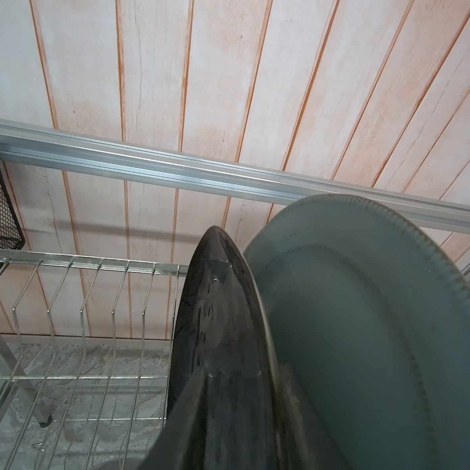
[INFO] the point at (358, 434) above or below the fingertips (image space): below
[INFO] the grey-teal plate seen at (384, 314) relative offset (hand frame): right: 0.06 metres, up: 0.01 metres and forward: 0.02 metres
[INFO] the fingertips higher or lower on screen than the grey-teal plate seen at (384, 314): lower
